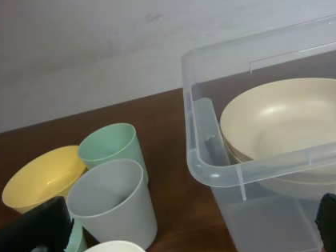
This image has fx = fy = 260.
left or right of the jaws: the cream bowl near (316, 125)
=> Right
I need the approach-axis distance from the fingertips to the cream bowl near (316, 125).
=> 24.1 centimeters
